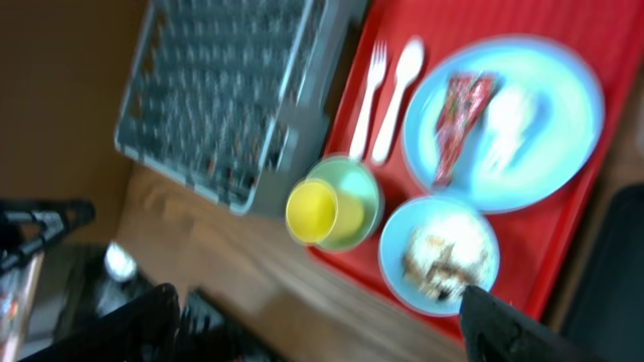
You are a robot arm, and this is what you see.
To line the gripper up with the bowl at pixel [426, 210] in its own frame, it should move 119 millimetres to the right and 114 millimetres down.
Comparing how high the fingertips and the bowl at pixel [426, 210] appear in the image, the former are lower.
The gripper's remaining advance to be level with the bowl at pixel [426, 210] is 251 millimetres.
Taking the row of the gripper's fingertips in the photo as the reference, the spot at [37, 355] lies below it.
